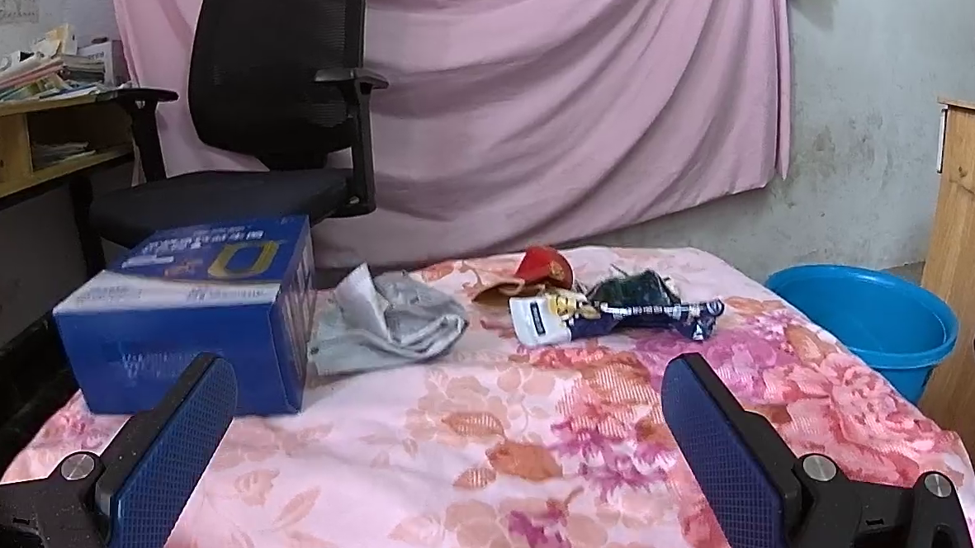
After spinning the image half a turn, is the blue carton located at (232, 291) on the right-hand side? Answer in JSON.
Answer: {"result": "yes"}
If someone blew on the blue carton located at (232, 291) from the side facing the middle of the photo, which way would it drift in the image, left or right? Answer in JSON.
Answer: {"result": "left"}
